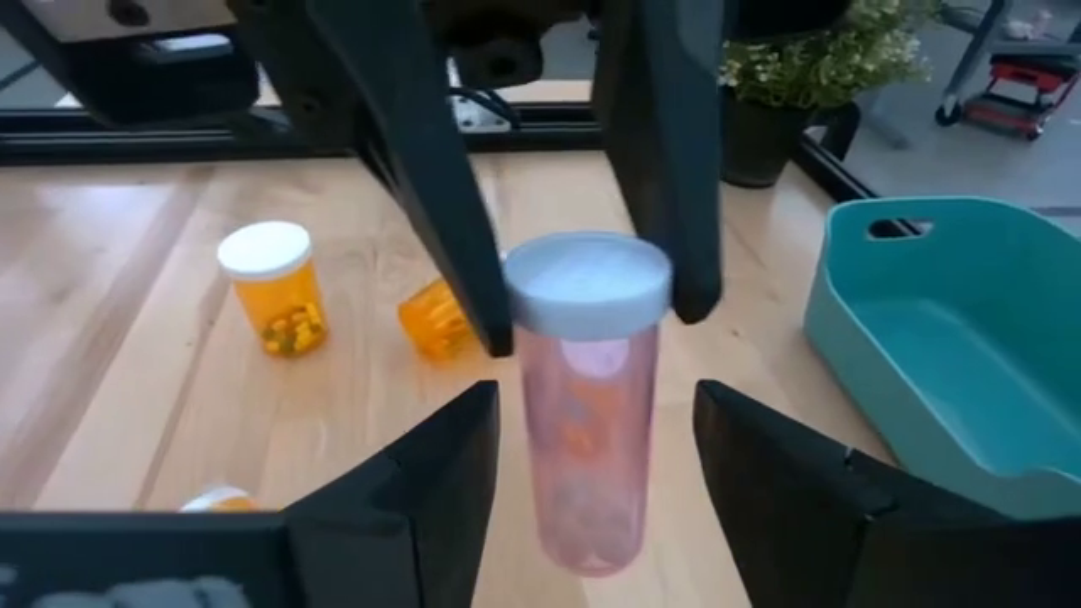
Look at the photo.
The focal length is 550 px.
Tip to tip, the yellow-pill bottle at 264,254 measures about 75 mm.
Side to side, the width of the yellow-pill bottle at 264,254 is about 40 mm.
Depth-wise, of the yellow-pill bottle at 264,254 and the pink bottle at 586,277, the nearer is the pink bottle.
